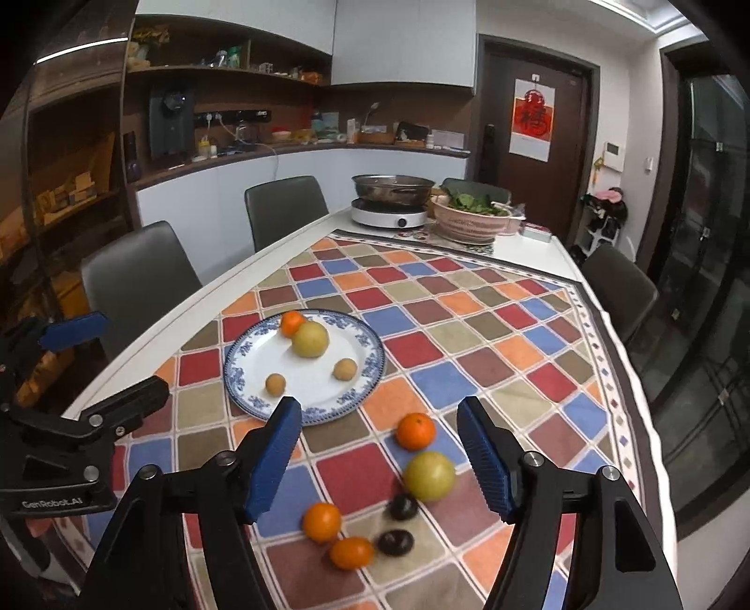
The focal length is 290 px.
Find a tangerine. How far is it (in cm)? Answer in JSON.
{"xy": [415, 433], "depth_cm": 26.9}
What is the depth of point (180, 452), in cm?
24.5
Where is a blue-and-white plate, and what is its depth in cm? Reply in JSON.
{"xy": [261, 352], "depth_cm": 38.5}
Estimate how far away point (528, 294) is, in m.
0.571
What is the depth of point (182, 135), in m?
0.938
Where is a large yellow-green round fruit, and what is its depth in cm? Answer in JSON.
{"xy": [431, 473], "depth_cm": 22.0}
